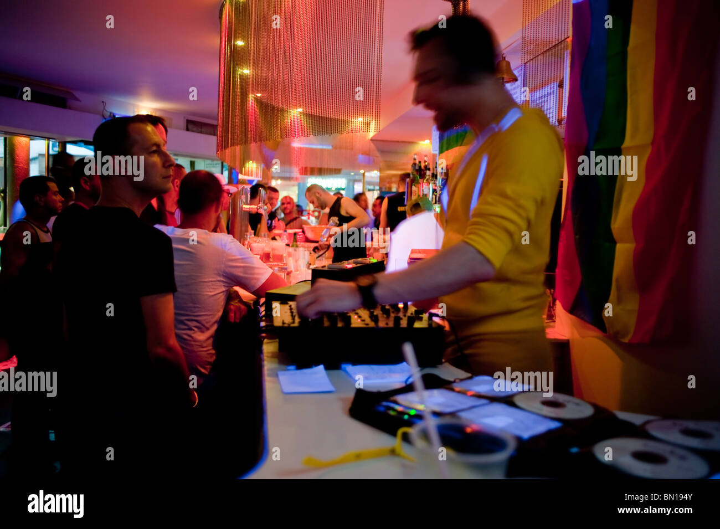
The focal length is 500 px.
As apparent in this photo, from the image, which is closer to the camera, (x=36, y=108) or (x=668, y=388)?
(x=668, y=388)

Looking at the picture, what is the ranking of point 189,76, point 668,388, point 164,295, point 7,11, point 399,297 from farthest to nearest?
point 189,76, point 7,11, point 668,388, point 164,295, point 399,297

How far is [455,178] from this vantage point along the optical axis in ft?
4.97

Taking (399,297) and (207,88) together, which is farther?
(207,88)

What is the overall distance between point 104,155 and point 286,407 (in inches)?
41.4

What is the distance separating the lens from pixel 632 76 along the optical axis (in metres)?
2.01

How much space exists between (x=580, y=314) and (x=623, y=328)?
11.6 inches

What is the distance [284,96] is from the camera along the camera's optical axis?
3131 mm

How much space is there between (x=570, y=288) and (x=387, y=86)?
6260 millimetres

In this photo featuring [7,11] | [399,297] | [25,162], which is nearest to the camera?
[399,297]

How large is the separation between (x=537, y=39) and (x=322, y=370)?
2827mm

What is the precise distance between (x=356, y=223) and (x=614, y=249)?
11.8ft

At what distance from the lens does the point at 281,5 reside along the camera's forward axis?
3.20 metres

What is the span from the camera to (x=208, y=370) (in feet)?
7.63

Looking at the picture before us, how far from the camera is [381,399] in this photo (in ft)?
3.21

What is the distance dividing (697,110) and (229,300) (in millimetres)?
2212

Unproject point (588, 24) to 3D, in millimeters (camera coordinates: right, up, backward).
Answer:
(1043, 1097, -2283)

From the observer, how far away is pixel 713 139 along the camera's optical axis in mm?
1746

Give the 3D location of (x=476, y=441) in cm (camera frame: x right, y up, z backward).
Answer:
(18, -28, -80)

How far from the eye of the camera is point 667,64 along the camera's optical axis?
1.84 m

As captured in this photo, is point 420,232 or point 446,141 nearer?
point 420,232

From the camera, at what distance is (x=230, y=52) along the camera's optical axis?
3986mm

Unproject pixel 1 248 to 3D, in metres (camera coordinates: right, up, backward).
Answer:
(-2.28, 0.10, -3.18)
